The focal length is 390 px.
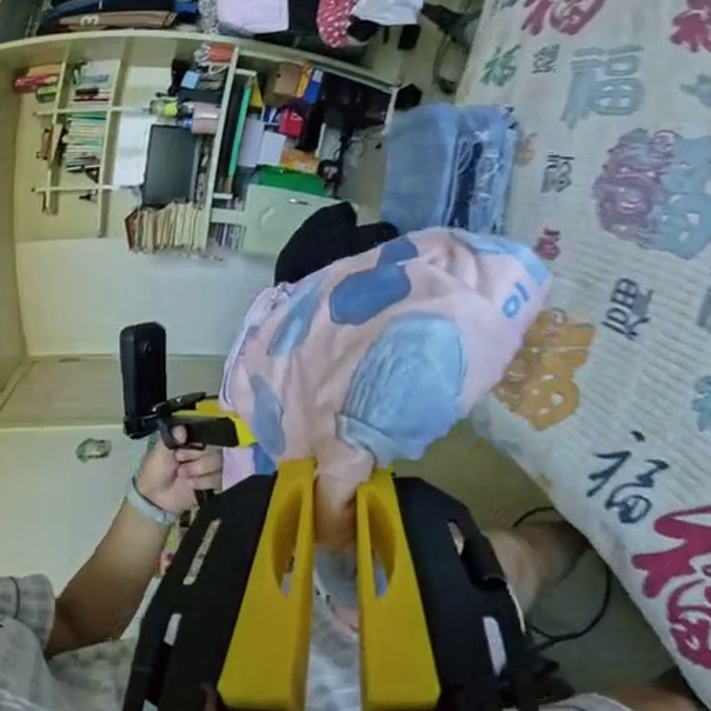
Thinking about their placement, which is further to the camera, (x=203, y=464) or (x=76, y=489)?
(x=76, y=489)

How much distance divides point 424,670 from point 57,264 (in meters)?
2.78

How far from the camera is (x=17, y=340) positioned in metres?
2.01

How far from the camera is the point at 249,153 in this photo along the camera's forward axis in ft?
6.61

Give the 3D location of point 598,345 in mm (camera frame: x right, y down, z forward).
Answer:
(264, -25, 386)

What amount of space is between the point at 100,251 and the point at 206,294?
2.392 feet

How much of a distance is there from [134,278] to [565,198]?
242.3cm

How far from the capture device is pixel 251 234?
199.7cm

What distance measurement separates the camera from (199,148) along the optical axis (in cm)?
199.4

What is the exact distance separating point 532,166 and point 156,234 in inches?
70.33

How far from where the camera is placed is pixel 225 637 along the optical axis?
54mm

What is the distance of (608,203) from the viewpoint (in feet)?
1.27

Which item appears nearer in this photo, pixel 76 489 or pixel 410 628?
pixel 410 628

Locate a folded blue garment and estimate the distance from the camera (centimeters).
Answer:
(452, 166), 50.5 centimeters

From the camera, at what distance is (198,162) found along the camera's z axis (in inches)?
79.60

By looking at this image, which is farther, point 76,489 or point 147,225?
point 147,225

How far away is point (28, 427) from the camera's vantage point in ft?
4.98

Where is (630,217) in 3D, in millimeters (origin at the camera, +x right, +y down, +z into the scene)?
(291, -169, 361)
